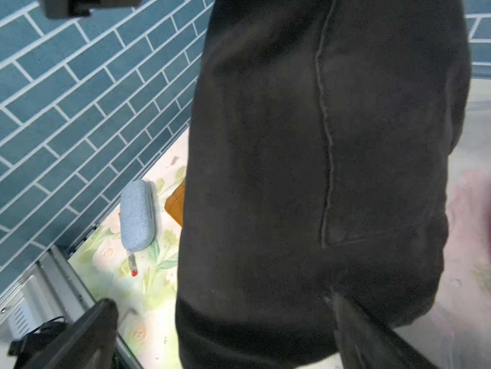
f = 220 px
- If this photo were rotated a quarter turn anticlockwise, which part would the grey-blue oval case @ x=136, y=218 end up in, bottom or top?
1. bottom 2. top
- 1
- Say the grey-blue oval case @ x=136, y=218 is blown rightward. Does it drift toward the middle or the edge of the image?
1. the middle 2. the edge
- 1
